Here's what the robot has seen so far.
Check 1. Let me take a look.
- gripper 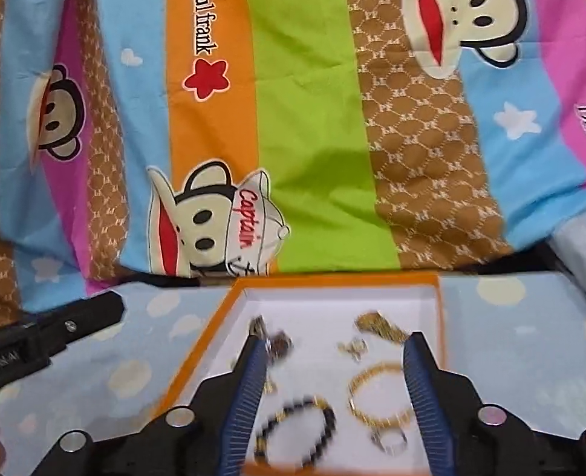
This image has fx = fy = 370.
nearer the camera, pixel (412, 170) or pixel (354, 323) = pixel (354, 323)
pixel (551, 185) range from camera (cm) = 35.7
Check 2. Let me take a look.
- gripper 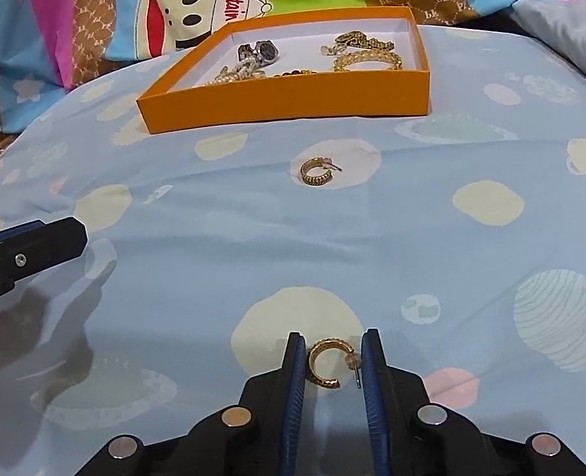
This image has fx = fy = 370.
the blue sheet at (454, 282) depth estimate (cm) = 13.5
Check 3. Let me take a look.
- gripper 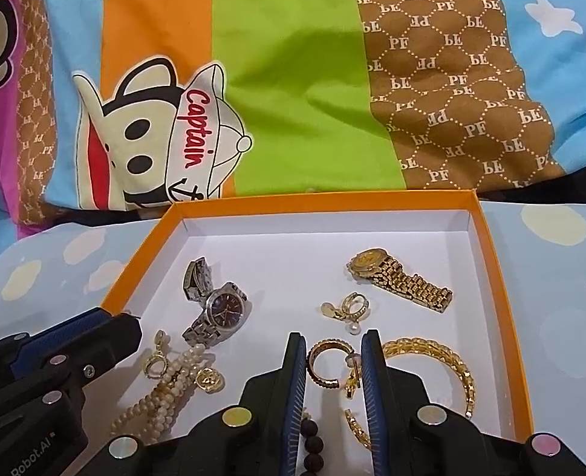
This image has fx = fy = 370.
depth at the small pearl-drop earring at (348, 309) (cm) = 19.2
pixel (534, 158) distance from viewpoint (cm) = 24.2
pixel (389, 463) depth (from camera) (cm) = 6.3
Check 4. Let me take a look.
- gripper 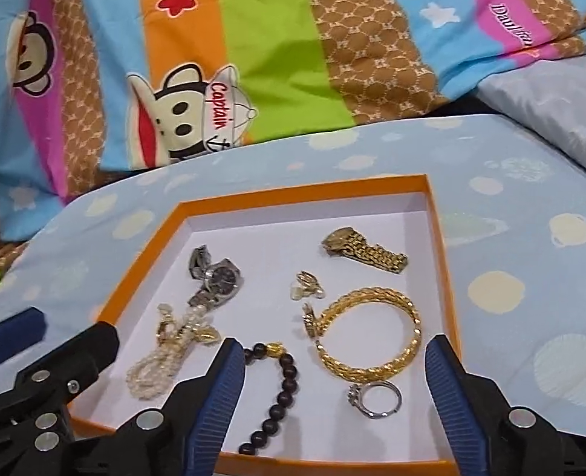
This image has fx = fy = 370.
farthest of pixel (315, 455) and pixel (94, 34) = pixel (94, 34)
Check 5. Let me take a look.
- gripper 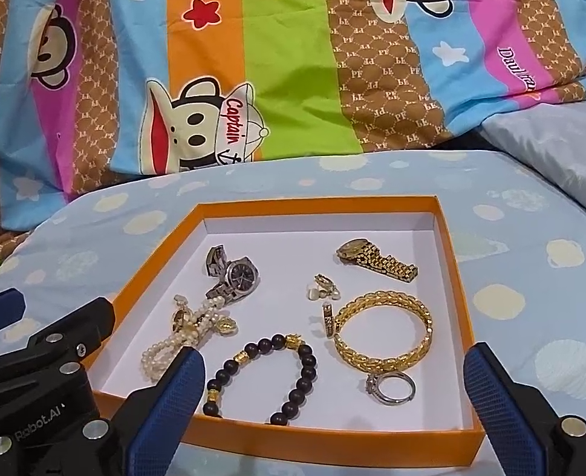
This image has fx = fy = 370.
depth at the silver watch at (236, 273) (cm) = 25.8
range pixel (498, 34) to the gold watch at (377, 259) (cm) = 59.2
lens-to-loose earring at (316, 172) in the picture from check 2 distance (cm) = 19.7
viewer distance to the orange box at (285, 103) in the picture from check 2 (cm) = 23.4
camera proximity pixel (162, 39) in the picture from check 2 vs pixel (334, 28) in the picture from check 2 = pixel (334, 28) in the picture from check 2
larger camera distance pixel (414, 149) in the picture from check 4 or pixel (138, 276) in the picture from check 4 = pixel (414, 149) in the picture from check 4
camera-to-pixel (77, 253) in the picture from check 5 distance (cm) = 35.2
